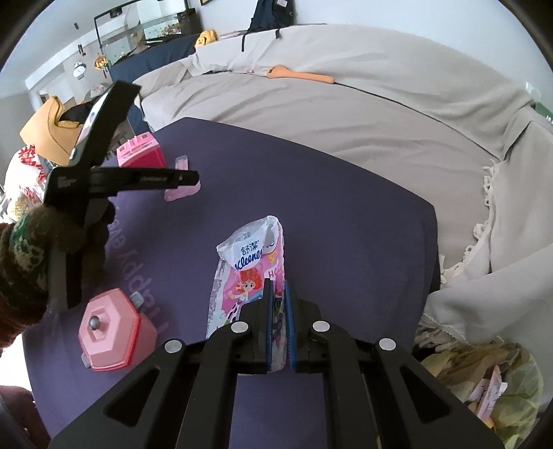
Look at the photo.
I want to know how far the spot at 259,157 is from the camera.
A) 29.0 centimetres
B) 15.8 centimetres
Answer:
A
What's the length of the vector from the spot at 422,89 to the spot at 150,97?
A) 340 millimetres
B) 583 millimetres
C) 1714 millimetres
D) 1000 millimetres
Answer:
C
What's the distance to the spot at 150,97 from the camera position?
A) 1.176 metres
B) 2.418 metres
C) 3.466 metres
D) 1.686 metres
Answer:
A
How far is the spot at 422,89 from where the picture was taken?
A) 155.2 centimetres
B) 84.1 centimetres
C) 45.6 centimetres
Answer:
C
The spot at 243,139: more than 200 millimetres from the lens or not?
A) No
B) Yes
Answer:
B
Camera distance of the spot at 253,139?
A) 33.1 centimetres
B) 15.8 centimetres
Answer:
A
